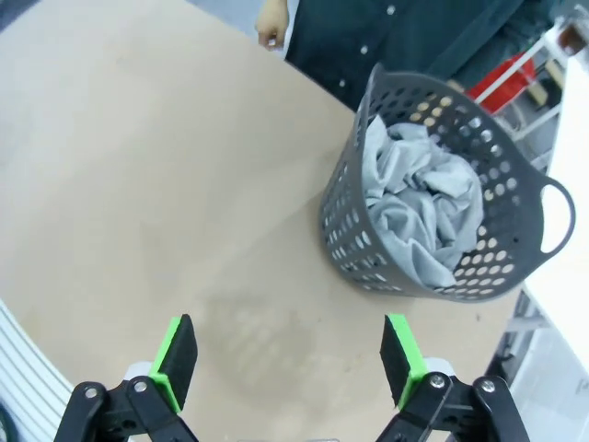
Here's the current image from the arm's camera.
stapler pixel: no stapler visible
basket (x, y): <345, 231>
